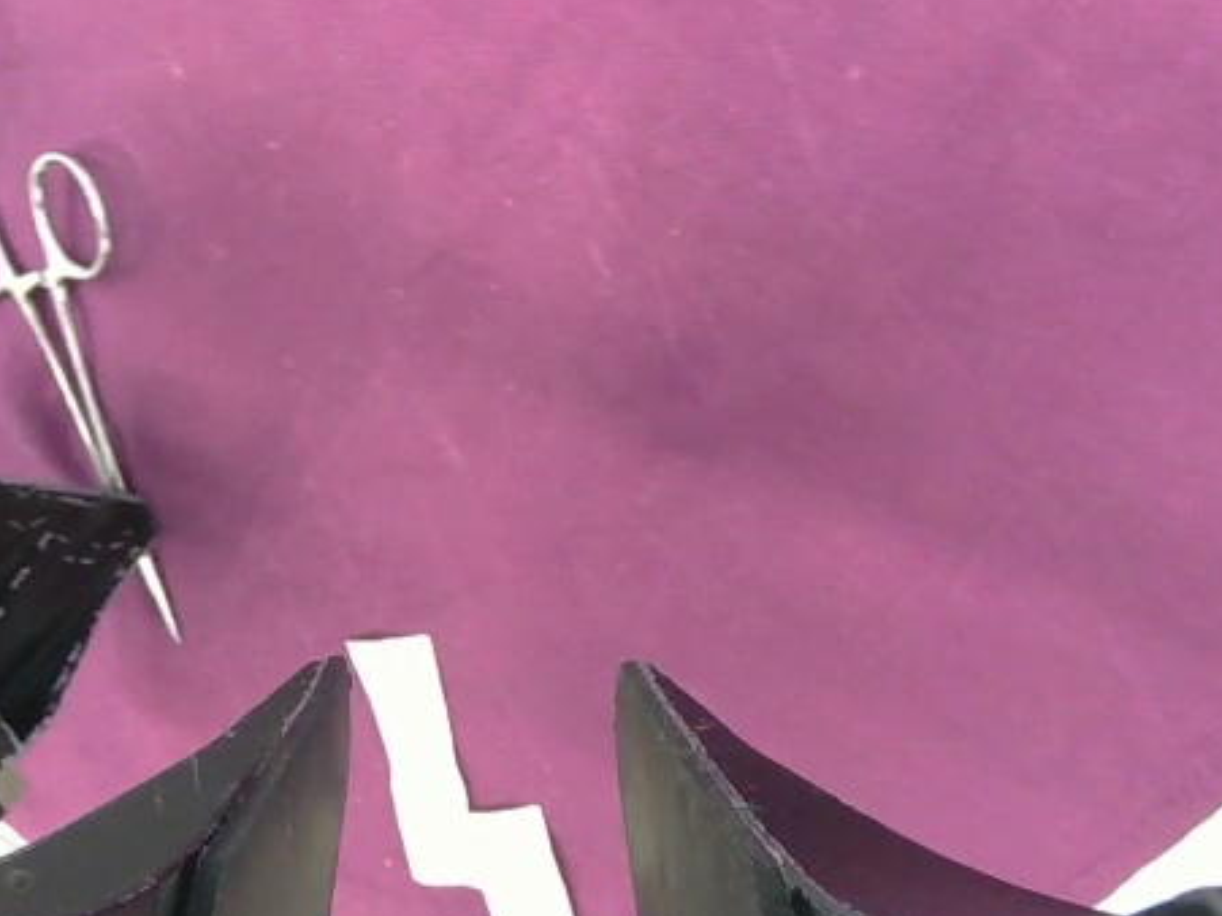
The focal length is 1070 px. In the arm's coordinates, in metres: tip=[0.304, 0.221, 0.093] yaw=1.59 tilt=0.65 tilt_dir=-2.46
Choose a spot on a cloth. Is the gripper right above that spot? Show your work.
Cloth: at (784, 296)
Going straight down, the gripper lands at: (650, 513)
Gap right in the picture ~ 0.022 m
Gap up in the picture ~ 0.045 m
Picture right, in the arm's axes = (cos(yaw), sin(yaw)) = (cos(1.59), sin(1.59)) = (-0.019, 1.000)
Picture up, in the arm's axes = (-sin(yaw), cos(yaw)) = (-1.000, -0.019)
Move = gap right * picture right + gap up * picture up = 0.022 * (-0.019, 1.000) + 0.045 * (-1.000, -0.019) = (-0.045, 0.021) m
New position = tip + move = (0.304, 0.221) + (-0.045, 0.021) = (0.259, 0.242) m
Distance to move = sqrt((-0.045)**2 + 0.021**2) = 0.050 m
Lined up (within 0.02 m)? 0.050 >= 0.02, so no
